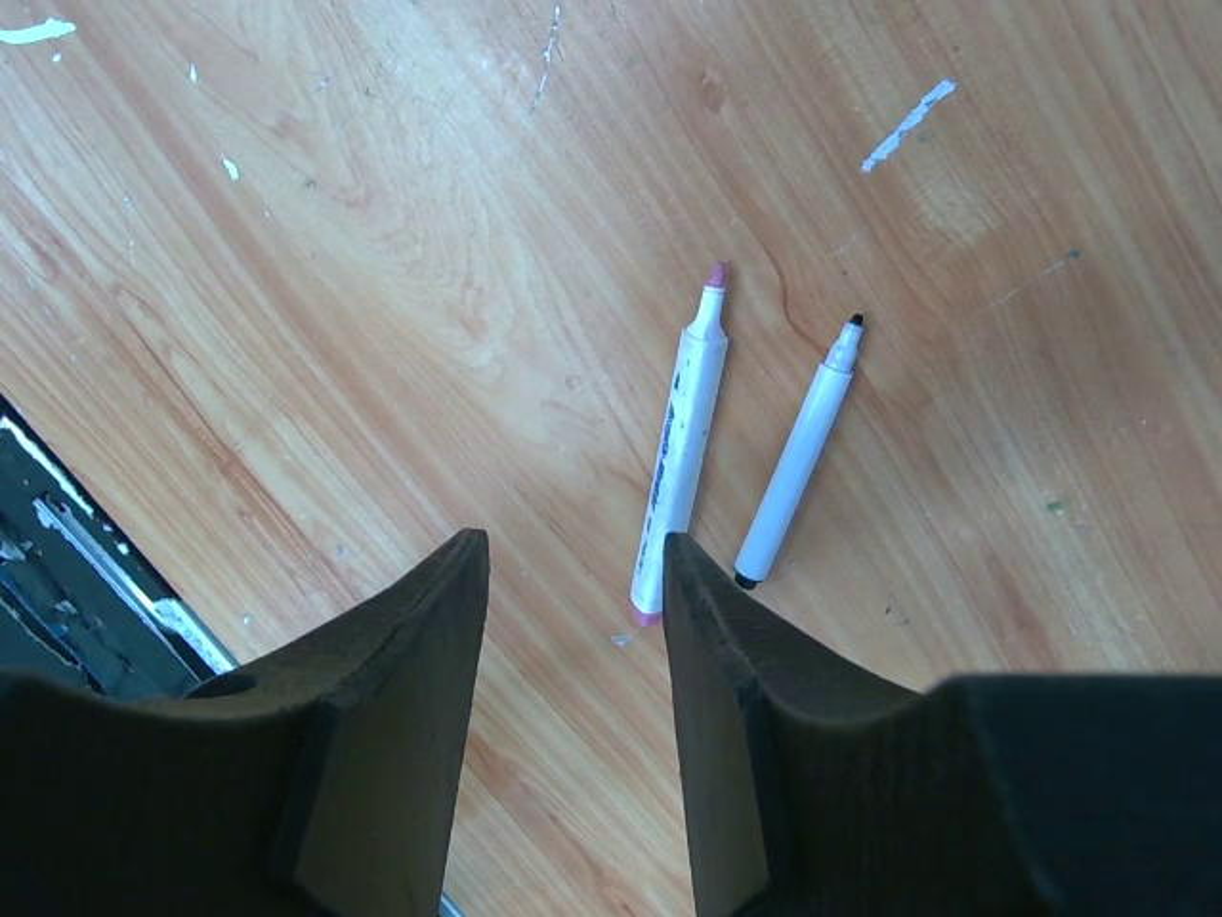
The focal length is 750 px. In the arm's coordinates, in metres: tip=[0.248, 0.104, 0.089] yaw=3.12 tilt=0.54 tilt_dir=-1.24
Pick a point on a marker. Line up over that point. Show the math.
Marker: at (825, 396)
Where the gripper would land: (636, 430)
Offset right in the picture ~ 0.052 m
Offset up in the picture ~ 0.016 m
Picture right, in the arm's axes = (cos(yaw), sin(yaw)) = (cos(3.12), sin(3.12)) = (-1.000, 0.022)
Picture up, in the arm's axes = (-sin(yaw), cos(yaw)) = (-0.022, -1.000)
Move = offset right * picture right + offset up * picture up = 0.052 * (-1.000, 0.022) + 0.016 * (-0.022, -1.000) = (-0.052, -0.015) m
Goal = tip + move = (0.248, 0.104) + (-0.052, -0.015) = (0.196, 0.089) m
Length of the move = sqrt((-0.052)**2 + (-0.015)**2) = 0.054 m
Already lined up (within 0.02 m)? 0.054 >= 0.02, so no
